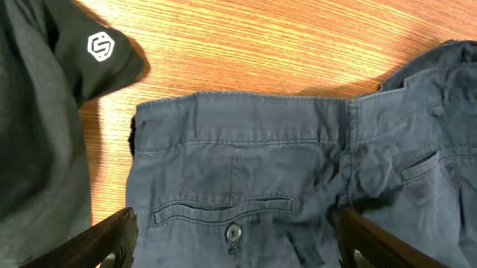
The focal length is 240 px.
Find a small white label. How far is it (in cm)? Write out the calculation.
Location: (100, 41)
Opposite edges: (92, 54), (109, 37)
Span in pixels = √((109 − 92)² + (54 − 37)²) = 24 px
Real span ≈ 1.7 cm
Depth = focal length × real span ÷ span in pixels = 240 × 1.7 ÷ 24 = 17.0 cm
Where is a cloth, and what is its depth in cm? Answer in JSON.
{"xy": [254, 162], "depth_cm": 21.3}
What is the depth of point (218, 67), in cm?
20.2
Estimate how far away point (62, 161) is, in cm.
16.0
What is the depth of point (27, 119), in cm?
14.6
